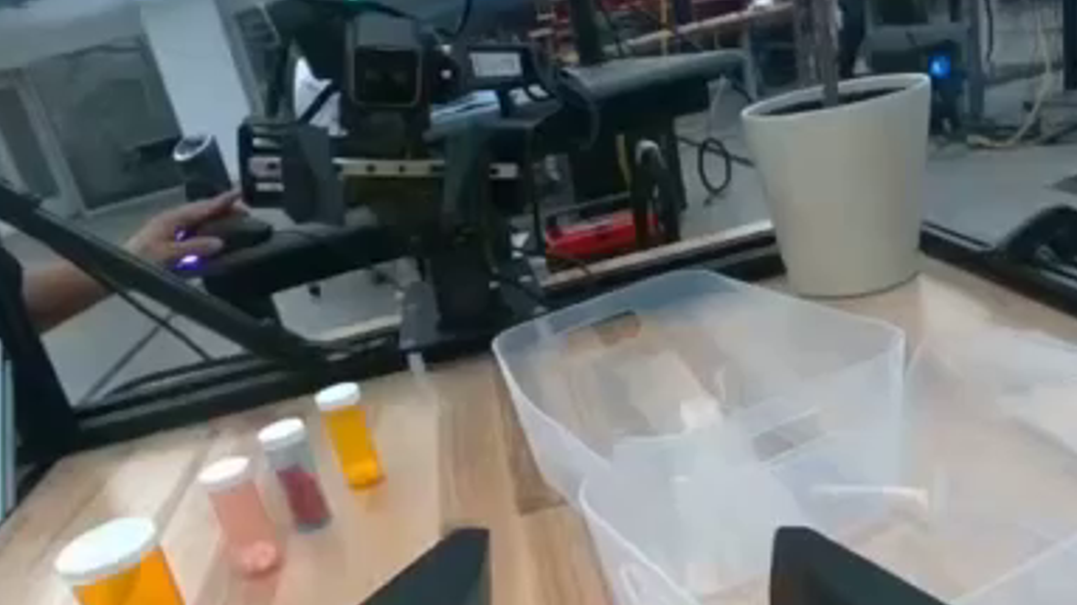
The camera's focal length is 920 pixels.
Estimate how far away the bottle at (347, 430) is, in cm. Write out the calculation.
Physical size ≈ 6.4 cm
Edge pixels: (335, 388), (363, 485)
Size in pixels = sqrt((363 - 335)^2 + (485 - 388)^2) = 101 px
Distance from the camera = focal length * physical size / size in pixels = 920 * 6.4 / 101 = 58.3 cm
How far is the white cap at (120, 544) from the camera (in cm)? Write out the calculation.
Physical size ≈ 4.5 cm
Edge pixels: (56, 568), (156, 532)
Size in pixels = sqrt((156 - 56)^2 + (568 - 532)^2) = 106 px
Distance from the camera = focal length * physical size / size in pixels = 920 * 4.5 / 106 = 39.1 cm
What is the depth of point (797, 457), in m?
0.38
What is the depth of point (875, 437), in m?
0.40
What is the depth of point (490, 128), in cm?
60.0
